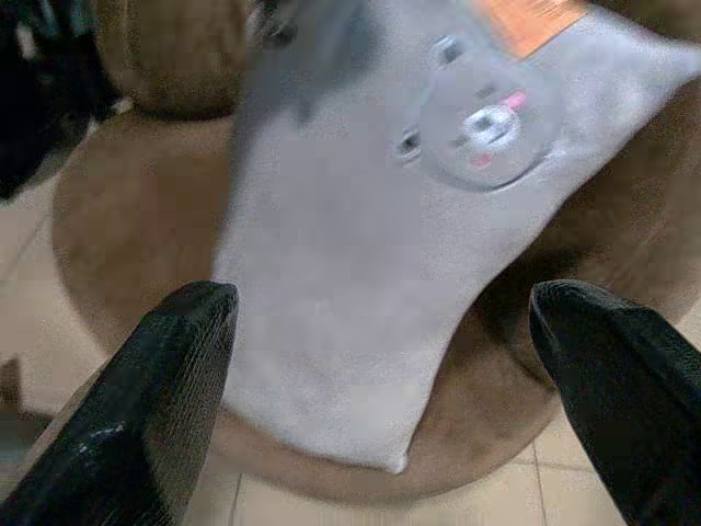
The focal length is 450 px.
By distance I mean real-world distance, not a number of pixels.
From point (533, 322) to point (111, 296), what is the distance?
52.1 cm

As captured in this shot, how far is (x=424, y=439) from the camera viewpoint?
48.2 cm

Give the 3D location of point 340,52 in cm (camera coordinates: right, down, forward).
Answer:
(-0.4, -12.6, 26.8)

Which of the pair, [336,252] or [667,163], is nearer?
[336,252]

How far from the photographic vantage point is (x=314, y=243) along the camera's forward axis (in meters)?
0.33

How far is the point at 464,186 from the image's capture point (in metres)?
0.28

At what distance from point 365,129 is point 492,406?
379mm

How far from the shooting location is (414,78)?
0.26 metres

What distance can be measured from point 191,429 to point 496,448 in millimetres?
504

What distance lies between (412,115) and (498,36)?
6.4 centimetres

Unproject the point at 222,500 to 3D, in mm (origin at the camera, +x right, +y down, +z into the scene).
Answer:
(-210, 405, 750)

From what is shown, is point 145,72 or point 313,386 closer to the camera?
point 313,386

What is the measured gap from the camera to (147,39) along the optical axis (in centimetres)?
61.4

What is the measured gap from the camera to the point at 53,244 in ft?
1.88

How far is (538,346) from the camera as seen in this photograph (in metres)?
0.10

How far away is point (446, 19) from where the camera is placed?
0.25m

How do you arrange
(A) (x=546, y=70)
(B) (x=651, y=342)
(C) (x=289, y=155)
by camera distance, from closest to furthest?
(B) (x=651, y=342)
(A) (x=546, y=70)
(C) (x=289, y=155)

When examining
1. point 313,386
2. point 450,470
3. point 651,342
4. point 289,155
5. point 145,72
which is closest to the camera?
point 651,342

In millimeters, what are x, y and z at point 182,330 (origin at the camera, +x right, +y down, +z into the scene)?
(-27, 11, 73)

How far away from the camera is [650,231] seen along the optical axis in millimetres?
414

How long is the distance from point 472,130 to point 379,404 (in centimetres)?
24.6

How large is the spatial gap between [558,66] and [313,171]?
162 millimetres

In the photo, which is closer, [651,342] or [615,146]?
[651,342]
